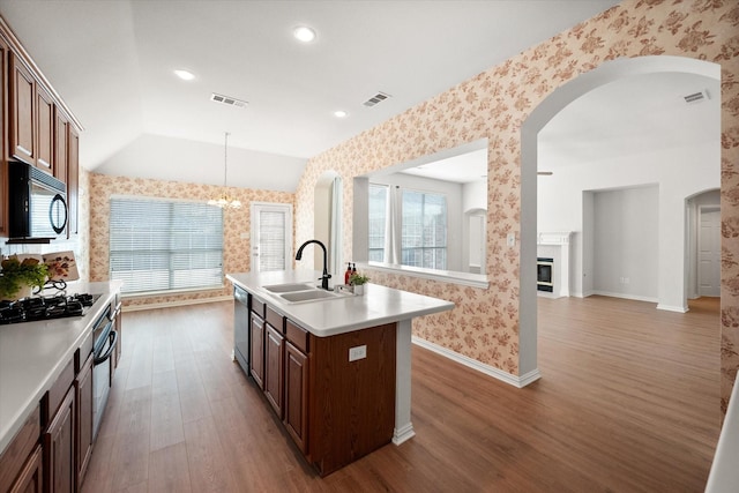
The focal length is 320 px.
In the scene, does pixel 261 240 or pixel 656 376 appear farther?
pixel 261 240

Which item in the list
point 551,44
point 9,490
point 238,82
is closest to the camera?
point 9,490

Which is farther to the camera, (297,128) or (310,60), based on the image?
(297,128)

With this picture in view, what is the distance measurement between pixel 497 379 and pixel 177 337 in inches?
151

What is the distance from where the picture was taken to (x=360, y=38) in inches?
98.0

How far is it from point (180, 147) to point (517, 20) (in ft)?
16.9

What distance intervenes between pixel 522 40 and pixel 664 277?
5.34 metres

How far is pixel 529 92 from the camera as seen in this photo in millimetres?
2641

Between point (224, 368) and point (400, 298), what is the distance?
2.05 m

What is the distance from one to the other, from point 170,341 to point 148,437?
7.03 ft

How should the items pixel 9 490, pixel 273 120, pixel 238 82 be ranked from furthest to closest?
pixel 273 120 > pixel 238 82 > pixel 9 490

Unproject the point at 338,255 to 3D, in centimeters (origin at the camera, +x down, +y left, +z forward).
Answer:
(18, 61, 632)

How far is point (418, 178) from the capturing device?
796 cm

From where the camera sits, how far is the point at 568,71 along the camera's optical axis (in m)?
2.40

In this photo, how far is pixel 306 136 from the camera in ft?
16.0

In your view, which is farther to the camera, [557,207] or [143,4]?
[557,207]

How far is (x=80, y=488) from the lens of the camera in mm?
1604

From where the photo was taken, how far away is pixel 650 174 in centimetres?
566

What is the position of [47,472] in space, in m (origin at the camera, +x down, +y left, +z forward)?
(0.77, 1.09, 1.08)

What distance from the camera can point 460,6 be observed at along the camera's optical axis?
2.14 metres

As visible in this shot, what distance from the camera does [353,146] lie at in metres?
4.88

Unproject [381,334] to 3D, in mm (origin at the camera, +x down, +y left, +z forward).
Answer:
(531, -73, 1915)

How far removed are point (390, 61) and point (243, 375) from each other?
318 centimetres
